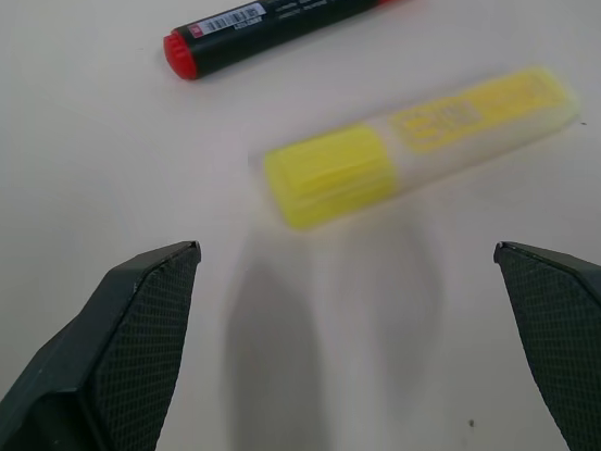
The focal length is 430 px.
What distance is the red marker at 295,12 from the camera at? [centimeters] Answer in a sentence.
Along the camera's viewing axis, the red marker at 295,12 is 16.3 cm out.
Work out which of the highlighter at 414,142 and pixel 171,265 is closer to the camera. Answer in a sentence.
Checking the highlighter at 414,142 against pixel 171,265, the one with less depth is pixel 171,265.
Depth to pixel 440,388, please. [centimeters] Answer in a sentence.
The estimated depth of pixel 440,388 from the camera is 10.6 cm.
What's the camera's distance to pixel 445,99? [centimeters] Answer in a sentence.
Looking through the camera, pixel 445,99 is about 14.3 cm away.
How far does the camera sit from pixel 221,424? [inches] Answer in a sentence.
From the lens, pixel 221,424 is about 4.0 in away.
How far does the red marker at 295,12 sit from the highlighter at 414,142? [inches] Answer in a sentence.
The distance from the highlighter at 414,142 to the red marker at 295,12 is 2.9 in.
